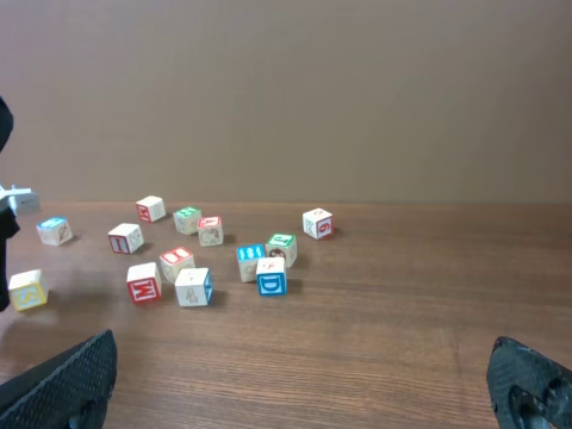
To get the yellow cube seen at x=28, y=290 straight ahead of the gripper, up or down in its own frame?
Down.
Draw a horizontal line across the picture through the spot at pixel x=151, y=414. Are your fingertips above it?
Yes.
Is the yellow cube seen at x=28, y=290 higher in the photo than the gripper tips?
Yes.
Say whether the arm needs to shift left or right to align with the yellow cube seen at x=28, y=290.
Left.
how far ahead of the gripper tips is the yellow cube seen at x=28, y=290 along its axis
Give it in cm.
27.0cm.
